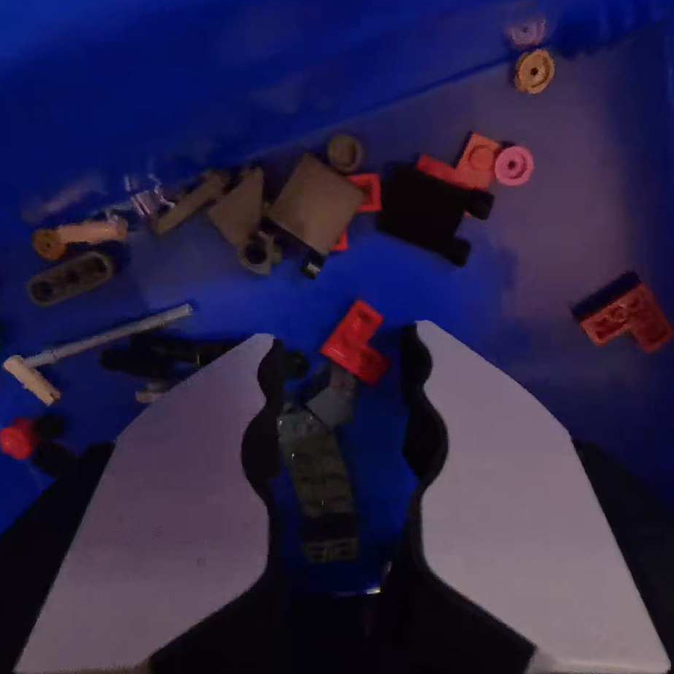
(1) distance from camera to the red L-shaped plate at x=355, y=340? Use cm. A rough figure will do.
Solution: 14 cm
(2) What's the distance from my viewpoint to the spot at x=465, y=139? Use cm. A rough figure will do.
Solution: 13 cm
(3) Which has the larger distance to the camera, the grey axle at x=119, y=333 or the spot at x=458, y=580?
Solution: The grey axle at x=119, y=333
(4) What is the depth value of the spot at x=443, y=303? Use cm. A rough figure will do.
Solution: 14 cm
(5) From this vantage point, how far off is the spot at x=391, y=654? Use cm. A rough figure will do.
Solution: 15 cm
